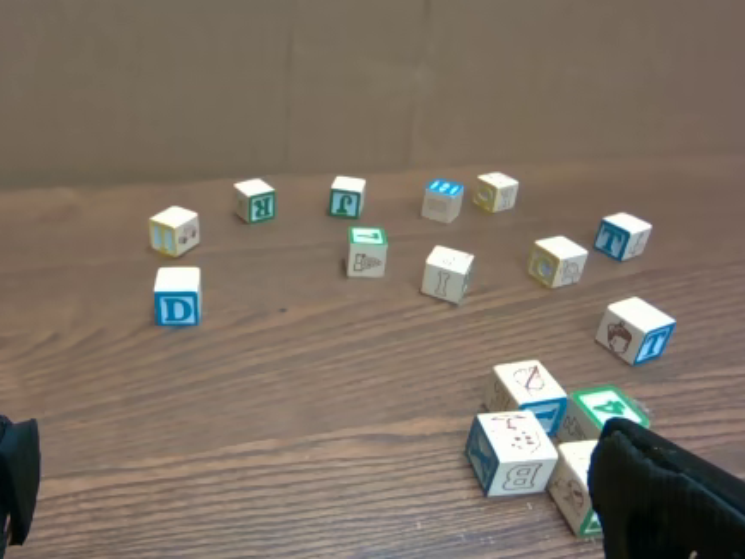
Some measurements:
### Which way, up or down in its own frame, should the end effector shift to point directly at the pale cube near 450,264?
It's down in the gripper's frame.

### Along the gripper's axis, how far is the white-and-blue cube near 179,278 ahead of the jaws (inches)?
About 10.6 in.

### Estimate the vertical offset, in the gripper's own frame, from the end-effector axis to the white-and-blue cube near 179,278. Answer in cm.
Go 11.4 cm down.

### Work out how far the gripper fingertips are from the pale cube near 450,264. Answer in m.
My estimate: 0.345 m.

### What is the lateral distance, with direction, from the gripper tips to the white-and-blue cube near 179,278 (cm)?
Approximately 7.9 cm left.

